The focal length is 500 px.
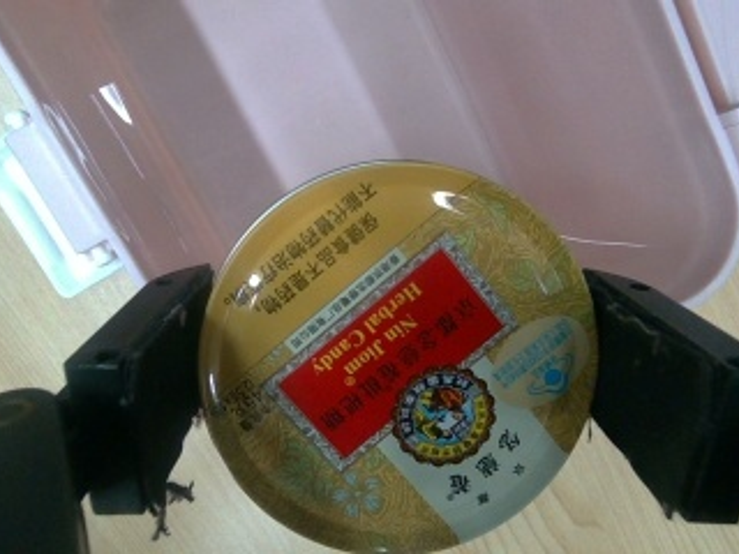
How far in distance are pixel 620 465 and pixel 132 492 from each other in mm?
304

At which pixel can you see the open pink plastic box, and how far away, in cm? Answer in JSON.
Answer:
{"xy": [571, 139], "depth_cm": 19.7}

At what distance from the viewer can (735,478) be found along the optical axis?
0.234 feet

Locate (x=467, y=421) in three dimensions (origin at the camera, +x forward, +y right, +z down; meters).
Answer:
(0.086, 0.016, 0.024)

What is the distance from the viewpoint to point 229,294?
81mm

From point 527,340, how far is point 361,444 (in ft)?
0.11

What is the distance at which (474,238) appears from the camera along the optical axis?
0.08 meters

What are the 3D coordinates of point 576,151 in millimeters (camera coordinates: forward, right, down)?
(198, 79, -49)

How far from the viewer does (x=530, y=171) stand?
23.9 centimetres

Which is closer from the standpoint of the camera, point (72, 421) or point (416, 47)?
point (72, 421)

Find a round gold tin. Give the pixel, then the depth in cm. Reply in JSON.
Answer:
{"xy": [400, 352], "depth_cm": 8.3}

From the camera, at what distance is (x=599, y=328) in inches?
3.58

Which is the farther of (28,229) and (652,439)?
(28,229)

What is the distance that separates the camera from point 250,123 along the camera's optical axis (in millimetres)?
238

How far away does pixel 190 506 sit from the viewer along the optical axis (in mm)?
261

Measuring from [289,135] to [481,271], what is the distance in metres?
0.18

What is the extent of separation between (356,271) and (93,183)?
0.08m

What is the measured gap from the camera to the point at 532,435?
88 millimetres

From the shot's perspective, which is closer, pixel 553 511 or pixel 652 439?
pixel 652 439
